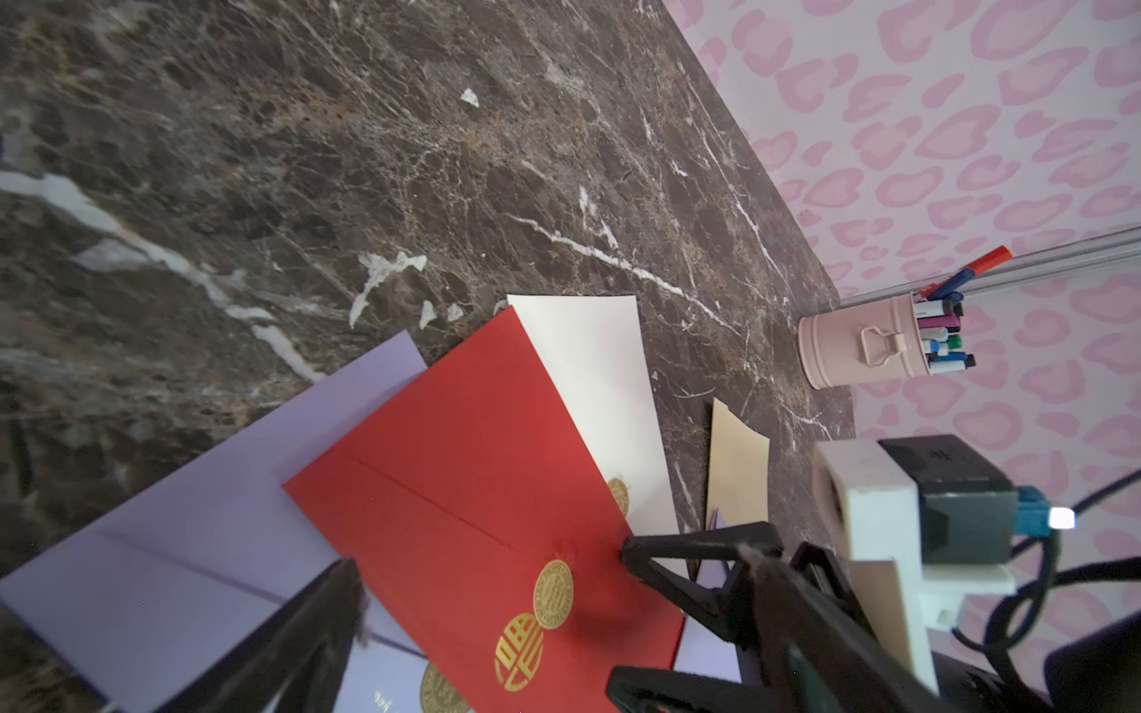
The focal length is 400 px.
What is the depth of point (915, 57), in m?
0.428
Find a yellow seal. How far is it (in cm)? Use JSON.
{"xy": [615, 483], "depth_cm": 22.8}
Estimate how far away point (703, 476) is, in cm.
29.6
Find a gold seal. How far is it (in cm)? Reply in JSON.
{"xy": [556, 583], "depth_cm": 18.7}
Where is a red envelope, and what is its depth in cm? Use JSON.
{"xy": [461, 491], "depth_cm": 16.2}
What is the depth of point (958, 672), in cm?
14.1
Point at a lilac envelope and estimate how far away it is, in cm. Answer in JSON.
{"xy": [211, 538], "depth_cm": 11.1}
